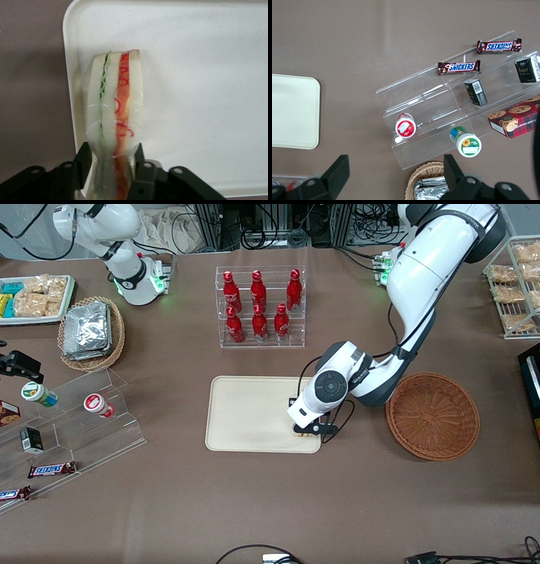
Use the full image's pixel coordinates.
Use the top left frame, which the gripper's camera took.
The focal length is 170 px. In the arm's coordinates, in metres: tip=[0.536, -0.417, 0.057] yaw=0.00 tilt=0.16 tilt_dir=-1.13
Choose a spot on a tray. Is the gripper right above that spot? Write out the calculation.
Tray: pixel (197, 67)
Spot straight below the gripper: (113, 150)
Error right in the picture ~ 0.099 m
Error up in the picture ~ 0.070 m
Picture right, in the arm's axes = (cos(yaw), sin(yaw)) = (cos(0.00), sin(0.00)) = (1.000, 0.000)
Picture up, in the arm's axes = (-sin(yaw), cos(yaw)) = (0.000, 1.000)
Move = error right * picture right + error up * picture up = 0.099 * (1.000, 0.000) + 0.070 * (0.000, 1.000) = (0.099, 0.070) m
New position = tip + move = (0.536, -0.417) + (0.099, 0.070) = (0.635, -0.347) m
Distance to move = sqrt(0.099**2 + 0.070**2) = 0.121 m
Lined up (within 0.02 m)? 0.121 >= 0.02, so no
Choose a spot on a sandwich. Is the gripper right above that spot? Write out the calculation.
Sandwich: pixel (113, 102)
Spot straight below the gripper: (113, 150)
Error right in the picture ~ 0.002 m
Error up in the picture ~ 0.054 m
Picture right, in the arm's axes = (cos(yaw), sin(yaw)) = (cos(0.00), sin(0.00)) = (1.000, 0.000)
Picture up, in the arm's axes = (-sin(yaw), cos(yaw)) = (0.000, 1.000)
Move = error right * picture right + error up * picture up = 0.002 * (1.000, 0.000) + 0.054 * (0.000, 1.000) = (0.002, 0.054) m
New position = tip + move = (0.536, -0.417) + (0.002, 0.054) = (0.538, -0.363) m
Distance to move = sqrt(0.002**2 + 0.054**2) = 0.054 m
Lined up (within 0.02 m)? 0.054 >= 0.02, so no
